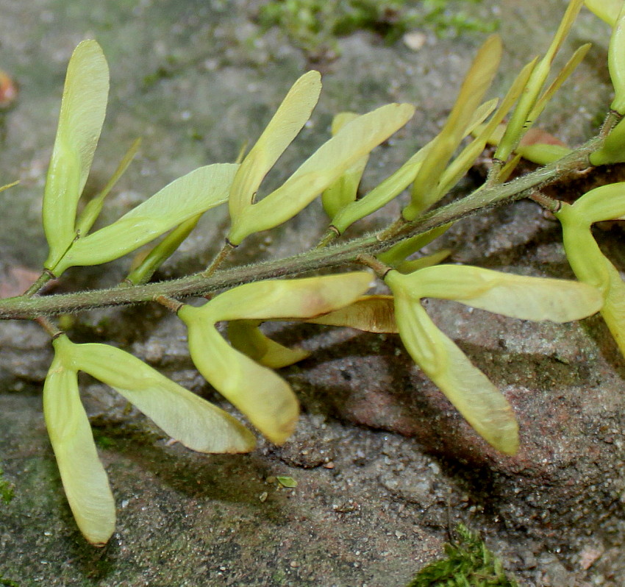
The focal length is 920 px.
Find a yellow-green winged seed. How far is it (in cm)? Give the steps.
Location: (73, 144)
Endpoints: (51, 270), (93, 40)
Apparent span = sqrt((93 - 51)^2 + (270 - 40)^2) = 234 px
Real span ≈ 2.5 cm
Distance from the camera = focal length * real span / apparent span = 920 * 2.5 / 234 = 9.8 cm
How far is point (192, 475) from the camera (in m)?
0.11
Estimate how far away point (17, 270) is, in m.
0.13
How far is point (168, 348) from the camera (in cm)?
12.5
